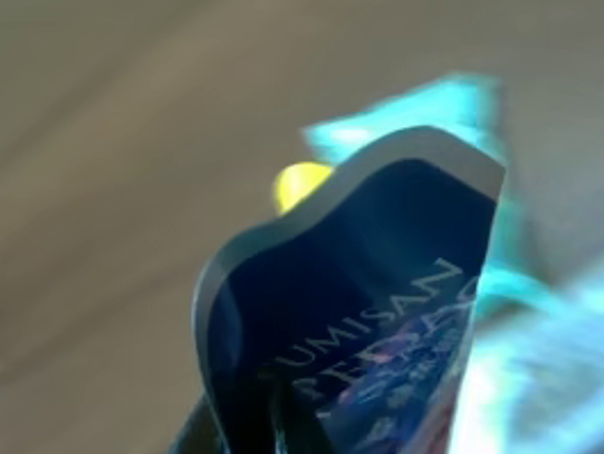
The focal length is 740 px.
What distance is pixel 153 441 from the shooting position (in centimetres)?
42.6

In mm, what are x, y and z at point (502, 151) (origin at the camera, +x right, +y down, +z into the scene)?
(98, -38, 368)

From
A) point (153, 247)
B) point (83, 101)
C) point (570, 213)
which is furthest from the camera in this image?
point (83, 101)

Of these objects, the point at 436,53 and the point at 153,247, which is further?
the point at 153,247

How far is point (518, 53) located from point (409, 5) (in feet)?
0.235

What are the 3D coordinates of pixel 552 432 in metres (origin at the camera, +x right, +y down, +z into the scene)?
(0.096, 0.078, 0.300)

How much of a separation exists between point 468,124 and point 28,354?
0.319m

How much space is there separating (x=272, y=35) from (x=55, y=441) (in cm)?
28.5

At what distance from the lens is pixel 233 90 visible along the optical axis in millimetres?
459

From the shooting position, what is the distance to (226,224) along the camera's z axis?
0.437 metres

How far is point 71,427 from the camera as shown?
45.6cm

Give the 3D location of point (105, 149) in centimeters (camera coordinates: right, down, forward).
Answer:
(-13.5, -5.4, 49.9)

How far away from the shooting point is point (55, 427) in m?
0.462

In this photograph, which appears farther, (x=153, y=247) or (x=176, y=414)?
(x=153, y=247)

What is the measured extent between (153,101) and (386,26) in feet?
0.549

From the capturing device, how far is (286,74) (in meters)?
0.442

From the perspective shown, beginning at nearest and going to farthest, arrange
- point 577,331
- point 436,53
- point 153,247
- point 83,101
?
point 577,331
point 436,53
point 153,247
point 83,101

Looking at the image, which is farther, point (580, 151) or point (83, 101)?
point (83, 101)

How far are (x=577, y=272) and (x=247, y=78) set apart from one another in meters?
0.224

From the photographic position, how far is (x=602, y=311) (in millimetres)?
298

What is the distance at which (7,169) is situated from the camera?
544 millimetres

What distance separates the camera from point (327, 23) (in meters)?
0.437

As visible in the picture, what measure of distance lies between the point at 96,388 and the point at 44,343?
0.058 metres
